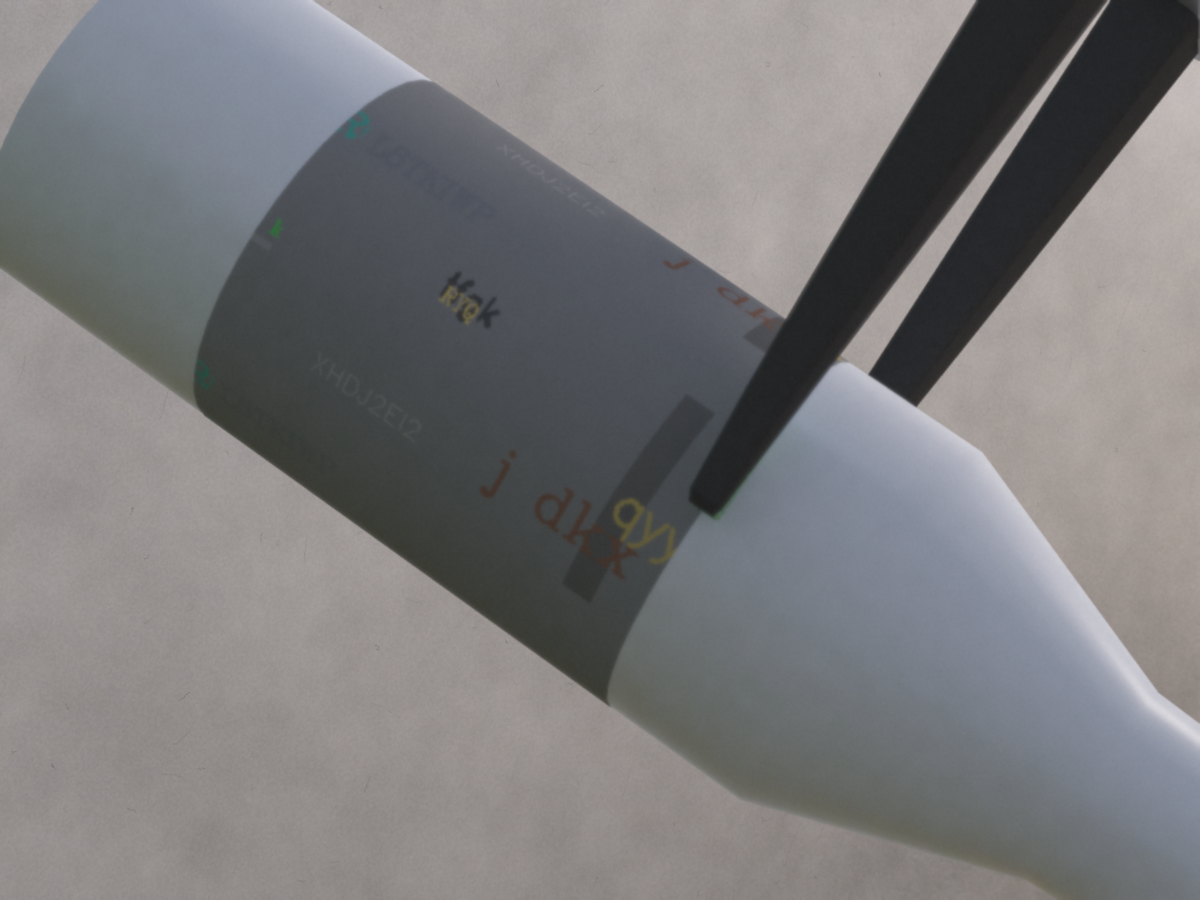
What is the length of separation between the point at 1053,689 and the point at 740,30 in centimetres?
41.9

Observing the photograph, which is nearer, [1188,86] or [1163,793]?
[1163,793]

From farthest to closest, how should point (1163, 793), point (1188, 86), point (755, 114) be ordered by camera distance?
point (1188, 86), point (755, 114), point (1163, 793)

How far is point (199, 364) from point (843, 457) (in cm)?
9.4

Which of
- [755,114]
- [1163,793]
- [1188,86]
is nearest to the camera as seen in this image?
[1163,793]

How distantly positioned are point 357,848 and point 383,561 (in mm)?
73

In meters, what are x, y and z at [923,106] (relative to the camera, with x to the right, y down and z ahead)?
(0.042, -0.044, 0.419)

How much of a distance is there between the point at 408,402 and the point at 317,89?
4.9 cm

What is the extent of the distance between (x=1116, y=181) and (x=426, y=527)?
50.7 cm

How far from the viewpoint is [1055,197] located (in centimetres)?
50.0

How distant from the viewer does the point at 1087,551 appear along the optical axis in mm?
949

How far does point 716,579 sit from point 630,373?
0.101ft

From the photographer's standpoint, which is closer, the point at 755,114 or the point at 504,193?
the point at 504,193

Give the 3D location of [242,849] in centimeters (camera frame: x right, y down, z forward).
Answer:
(-8.7, 9.7, 78.9)

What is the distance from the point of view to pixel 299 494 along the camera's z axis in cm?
77.8

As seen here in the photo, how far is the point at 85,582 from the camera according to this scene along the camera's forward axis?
747 millimetres

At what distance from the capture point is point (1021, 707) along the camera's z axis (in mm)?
437

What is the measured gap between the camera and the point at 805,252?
861mm

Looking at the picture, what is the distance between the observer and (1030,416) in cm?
92.4

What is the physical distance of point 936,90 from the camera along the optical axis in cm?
41.8

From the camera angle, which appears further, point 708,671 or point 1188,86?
point 1188,86

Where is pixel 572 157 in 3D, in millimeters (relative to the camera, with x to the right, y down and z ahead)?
(-7, -73, 808)

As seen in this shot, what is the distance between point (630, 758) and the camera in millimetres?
858
